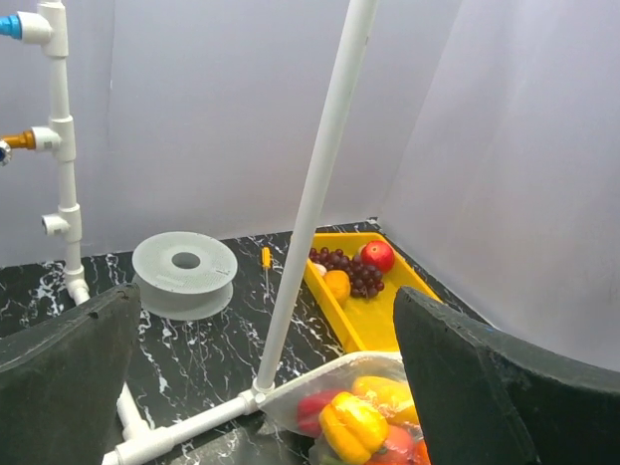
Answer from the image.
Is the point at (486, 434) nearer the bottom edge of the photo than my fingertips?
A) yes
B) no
A
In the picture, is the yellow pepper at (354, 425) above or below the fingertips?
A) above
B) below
B
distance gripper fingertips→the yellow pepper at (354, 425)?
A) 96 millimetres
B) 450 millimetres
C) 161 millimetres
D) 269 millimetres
B
